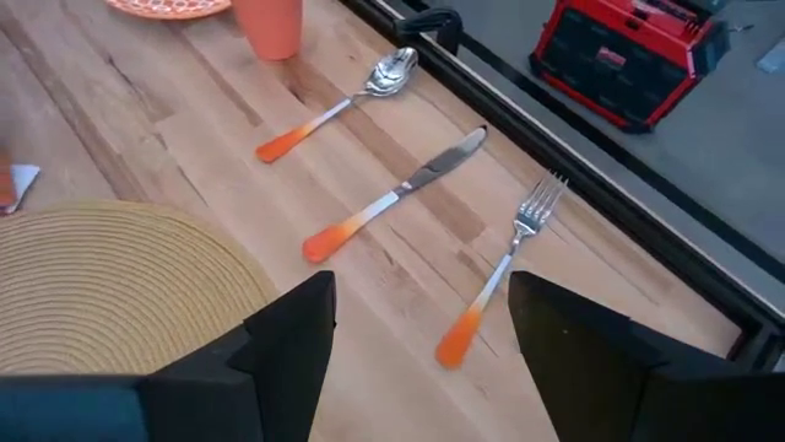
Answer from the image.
The picture puts the fork seen at [535, 209] at a depth of thirty-eight centimetres.
The straight-line distance between the gripper tips and the knife seen at [320, 246] is twenty-five centimetres.
The Euclidean distance from the gripper fingertips to the placemat seen at [129, 284] is thirty-one centimetres.
Taken left-right from the claw, the fork seen at [535, 209] is located thirteen centimetres to the right.
